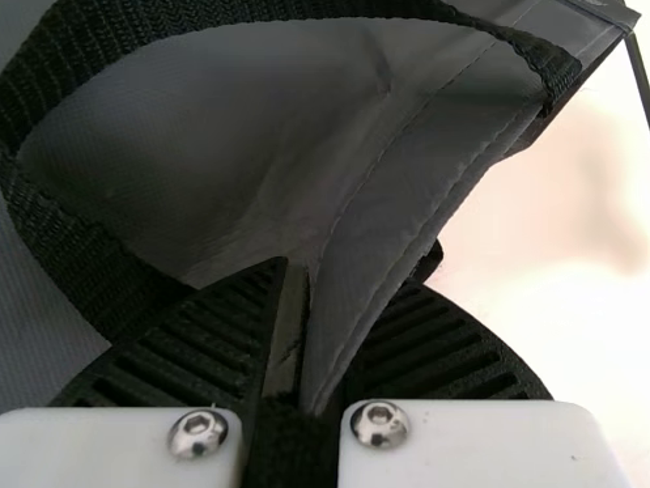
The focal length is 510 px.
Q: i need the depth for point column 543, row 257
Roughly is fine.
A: 39 centimetres
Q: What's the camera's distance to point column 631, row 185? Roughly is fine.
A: 44 centimetres
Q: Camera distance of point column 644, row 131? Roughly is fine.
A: 46 centimetres
